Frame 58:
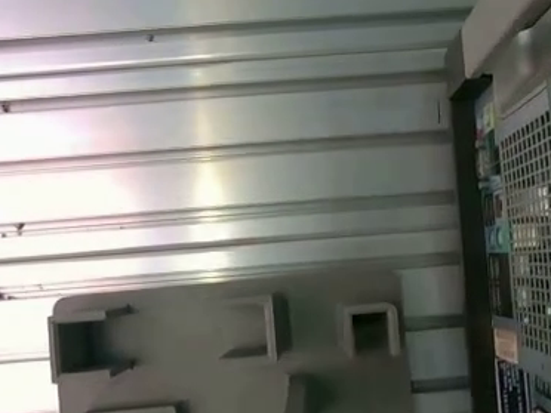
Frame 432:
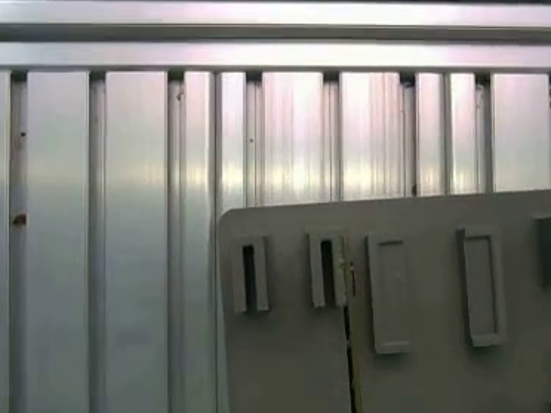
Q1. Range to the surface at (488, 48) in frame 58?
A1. About 28.2 cm

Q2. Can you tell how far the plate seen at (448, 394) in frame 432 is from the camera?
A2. About 28.1 cm

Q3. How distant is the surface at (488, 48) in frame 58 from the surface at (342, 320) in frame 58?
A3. About 16.3 cm

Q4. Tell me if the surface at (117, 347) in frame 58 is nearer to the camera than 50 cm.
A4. Yes

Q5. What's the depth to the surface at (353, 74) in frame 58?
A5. About 38.0 cm

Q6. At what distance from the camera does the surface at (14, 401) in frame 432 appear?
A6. About 29.9 cm

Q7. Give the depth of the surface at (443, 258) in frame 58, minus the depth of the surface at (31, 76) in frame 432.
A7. 5.3 cm

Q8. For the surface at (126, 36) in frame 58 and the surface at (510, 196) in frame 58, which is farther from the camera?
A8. The surface at (126, 36) in frame 58

